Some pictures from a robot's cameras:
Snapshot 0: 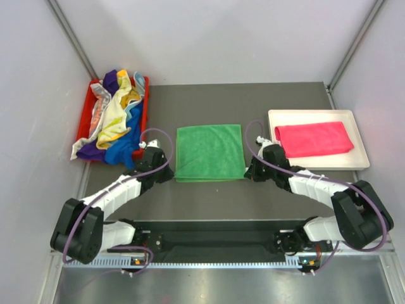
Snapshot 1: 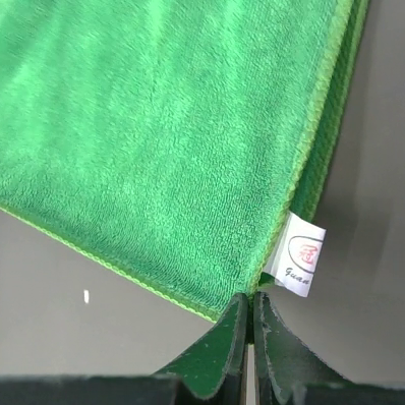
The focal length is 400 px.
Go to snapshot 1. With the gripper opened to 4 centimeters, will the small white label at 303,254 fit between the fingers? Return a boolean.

true

